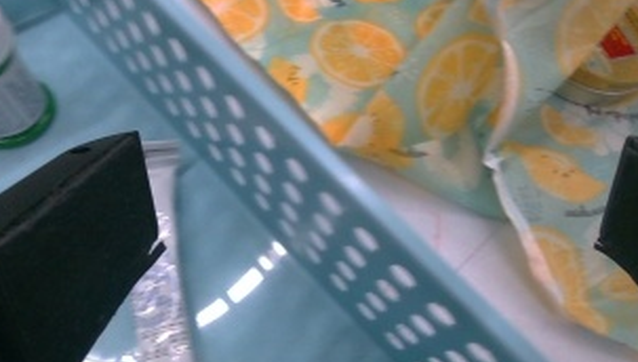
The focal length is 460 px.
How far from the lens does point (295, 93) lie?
0.229 metres

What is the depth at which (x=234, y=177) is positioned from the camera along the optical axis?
0.194 metres

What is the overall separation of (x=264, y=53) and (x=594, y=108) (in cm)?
18.6

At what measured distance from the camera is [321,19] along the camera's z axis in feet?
0.834

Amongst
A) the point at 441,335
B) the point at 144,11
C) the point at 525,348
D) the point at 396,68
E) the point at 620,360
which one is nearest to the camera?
the point at 525,348

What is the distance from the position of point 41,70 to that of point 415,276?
0.678 feet

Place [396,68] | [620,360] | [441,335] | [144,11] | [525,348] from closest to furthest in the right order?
[525,348] < [441,335] < [144,11] < [620,360] < [396,68]

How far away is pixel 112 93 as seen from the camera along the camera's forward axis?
226 mm

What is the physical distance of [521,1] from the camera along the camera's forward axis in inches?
6.60

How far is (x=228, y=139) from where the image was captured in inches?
6.76

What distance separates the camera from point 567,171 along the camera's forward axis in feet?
0.667

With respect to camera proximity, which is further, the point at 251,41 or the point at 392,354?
the point at 251,41

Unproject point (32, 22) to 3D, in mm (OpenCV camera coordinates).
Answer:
(-144, -80, 240)

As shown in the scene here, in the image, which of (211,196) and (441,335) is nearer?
(441,335)

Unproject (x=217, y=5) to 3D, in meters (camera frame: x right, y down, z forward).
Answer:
(-0.053, -0.093, 0.247)

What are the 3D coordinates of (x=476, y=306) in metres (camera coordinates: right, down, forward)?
(0.040, 0.032, 0.113)

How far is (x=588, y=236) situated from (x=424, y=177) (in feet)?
0.256

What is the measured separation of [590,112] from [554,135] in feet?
0.101

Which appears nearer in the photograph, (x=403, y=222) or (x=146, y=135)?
(x=403, y=222)

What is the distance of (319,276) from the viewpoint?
7.31 inches

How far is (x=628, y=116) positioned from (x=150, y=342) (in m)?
0.266

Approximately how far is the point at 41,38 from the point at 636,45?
31.4 centimetres

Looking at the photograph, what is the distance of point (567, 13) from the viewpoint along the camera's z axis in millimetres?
169
